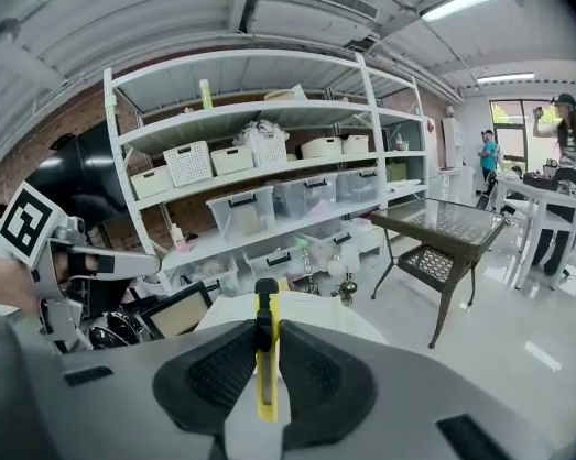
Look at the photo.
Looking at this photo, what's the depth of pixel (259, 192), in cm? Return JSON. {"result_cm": 98.8}
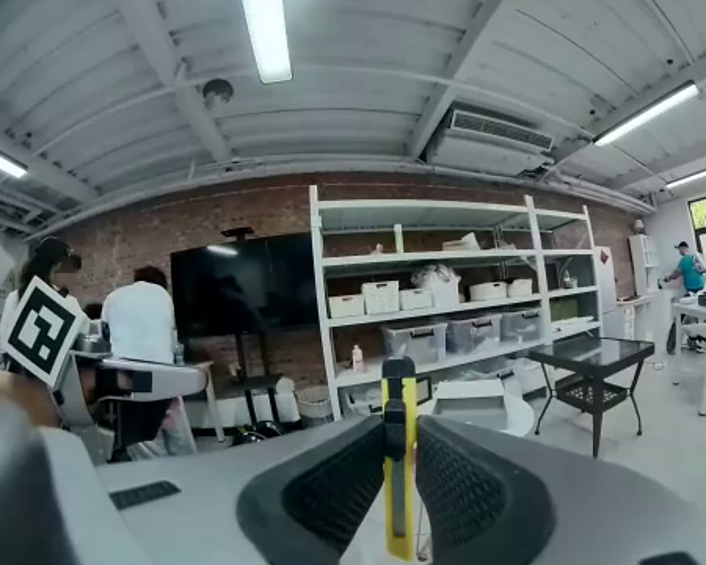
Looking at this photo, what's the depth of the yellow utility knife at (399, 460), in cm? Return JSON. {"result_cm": 9.2}
